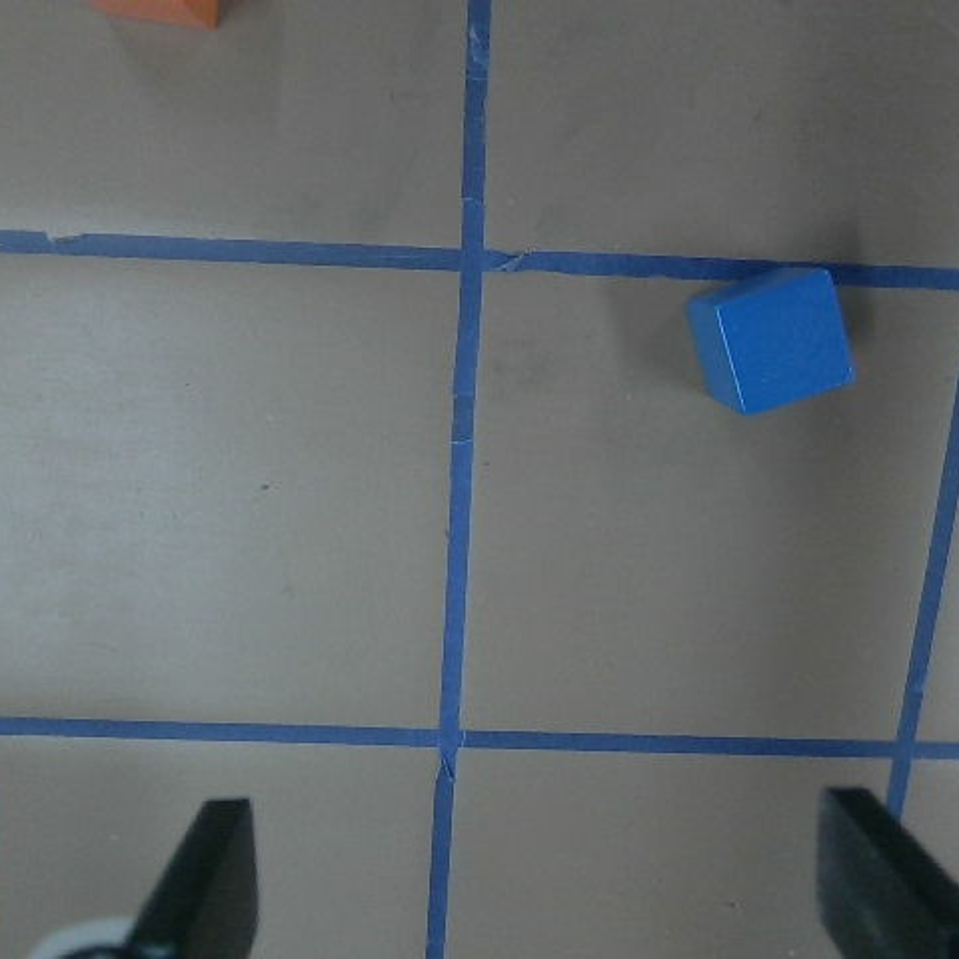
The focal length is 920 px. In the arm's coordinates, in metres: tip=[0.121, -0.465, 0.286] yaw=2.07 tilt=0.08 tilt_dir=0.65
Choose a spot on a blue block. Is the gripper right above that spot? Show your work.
Blue block: at (770, 338)
Spot straight below the gripper: (480, 495)
Error right in the picture ~ 0.119 m
Error up in the picture ~ 0.075 m
Picture right, in the arm's axes = (cos(yaw), sin(yaw)) = (cos(2.07), sin(2.07)) = (-0.479, 0.878)
Picture up, in the arm's axes = (-sin(yaw), cos(yaw)) = (-0.878, -0.479)
Move = error right * picture right + error up * picture up = 0.119 * (-0.479, 0.878) + 0.075 * (-0.878, -0.479) = (-0.123, 0.069) m
Goal = tip + move = (0.121, -0.465) + (-0.123, 0.069) = (-0.002, -0.396) m
Length of the move = sqrt((-0.123)**2 + 0.069**2) = 0.141 m
Lined up (within 0.02 m)? 0.141 >= 0.02, so no
